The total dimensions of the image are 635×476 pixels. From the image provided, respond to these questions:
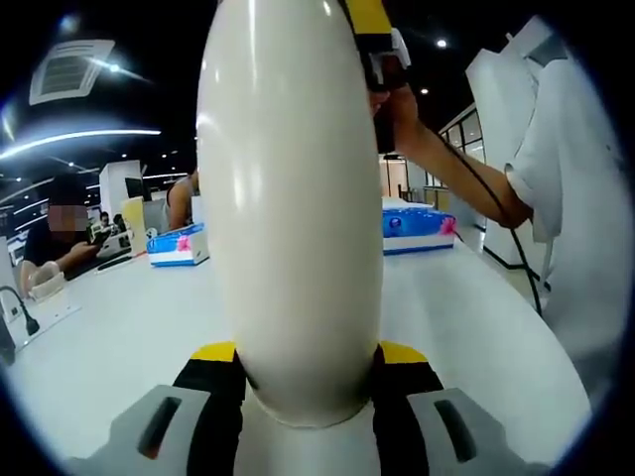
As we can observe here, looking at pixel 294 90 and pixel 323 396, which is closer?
pixel 294 90

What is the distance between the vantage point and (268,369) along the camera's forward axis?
0.067 m

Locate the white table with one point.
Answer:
(119, 327)

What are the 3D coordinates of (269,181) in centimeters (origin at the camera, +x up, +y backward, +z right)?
(1.6, -5.3, -1.3)

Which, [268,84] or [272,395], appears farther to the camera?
[272,395]

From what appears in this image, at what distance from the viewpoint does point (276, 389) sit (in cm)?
6.9

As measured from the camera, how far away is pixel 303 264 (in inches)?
2.28

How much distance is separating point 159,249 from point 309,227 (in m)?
0.409

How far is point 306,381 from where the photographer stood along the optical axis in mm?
66

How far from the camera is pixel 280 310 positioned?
60 mm

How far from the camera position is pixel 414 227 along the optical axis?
30.0 cm

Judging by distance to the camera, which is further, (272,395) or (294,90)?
(272,395)

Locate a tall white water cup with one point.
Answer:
[288, 198]

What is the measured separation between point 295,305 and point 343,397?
0.052m

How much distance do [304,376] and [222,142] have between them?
0.272ft

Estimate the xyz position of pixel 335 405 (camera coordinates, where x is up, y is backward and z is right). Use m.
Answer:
(-0.070, -0.071, 0.007)

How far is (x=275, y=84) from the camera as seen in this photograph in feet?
0.152

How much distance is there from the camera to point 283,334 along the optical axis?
6.2 centimetres
